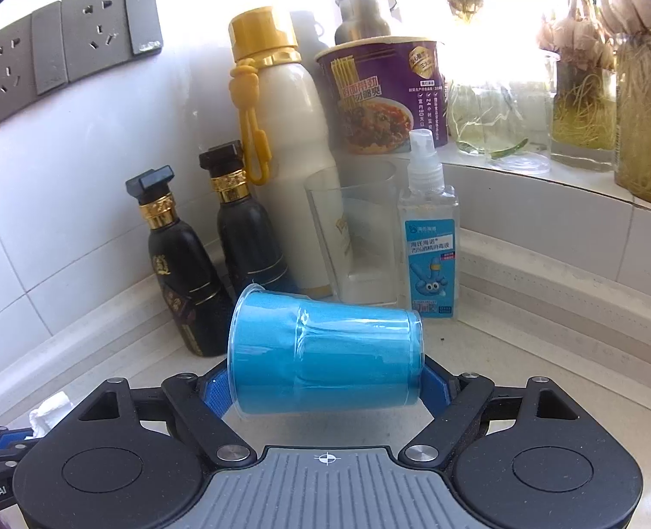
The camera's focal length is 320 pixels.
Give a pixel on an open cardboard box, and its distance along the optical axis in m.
I don't see any open cardboard box in this image.
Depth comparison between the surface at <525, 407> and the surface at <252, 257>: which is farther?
The surface at <252, 257> is the farther one.
